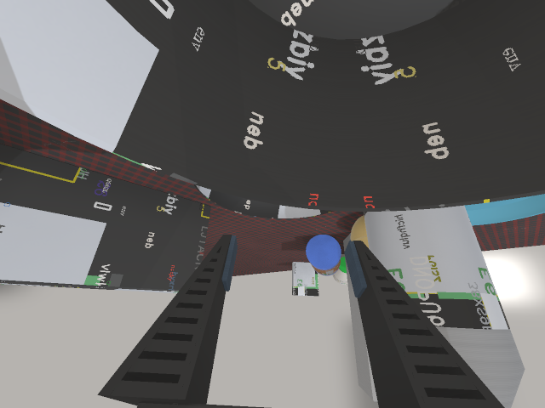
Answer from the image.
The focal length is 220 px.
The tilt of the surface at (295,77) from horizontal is 77°.
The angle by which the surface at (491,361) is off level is 90°.
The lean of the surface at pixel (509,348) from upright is 0°.
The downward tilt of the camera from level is 25°.
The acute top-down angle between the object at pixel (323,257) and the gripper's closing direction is 74°.
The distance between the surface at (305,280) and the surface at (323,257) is 25.2 centimetres.
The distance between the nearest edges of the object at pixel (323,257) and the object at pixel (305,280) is 13.0 centimetres.
